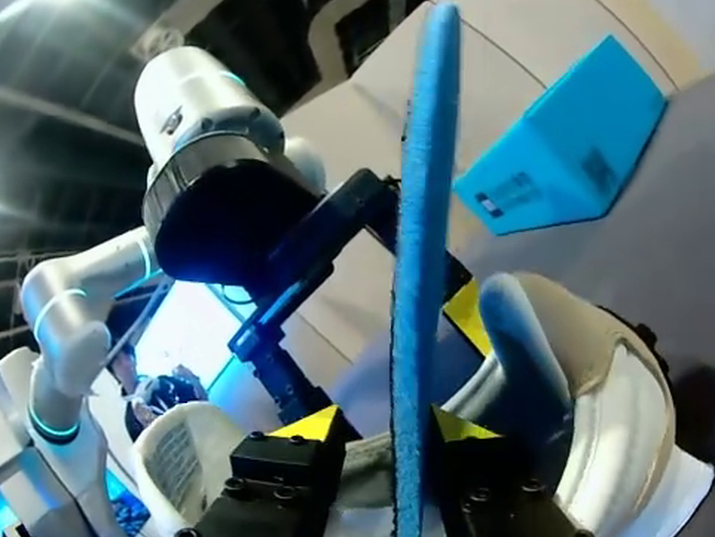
1. how much further back is the surface at (207, 238) compared to the surface at (534, 292)
I need it in centimeters. Leave out the unit.
4.5
2. the surface at (381, 204) further than 9 centimeters from cam
(Y/N)
Y
3. what depth is the surface at (241, 496) at
I need it in centimeters. Leave out the unit.
6.2
4. Please compute the straight-line distance between the surface at (207, 238) and the surface at (381, 204). I need it in centimeters. Leave out the unit.
8.2
5. What is the depth value of the surface at (583, 265)? I need it in centimeters. Leave out the unit.
24.9
6. What's the camera's distance to the surface at (317, 49)? I need it in centimeters. Leave out the unit.
411.7
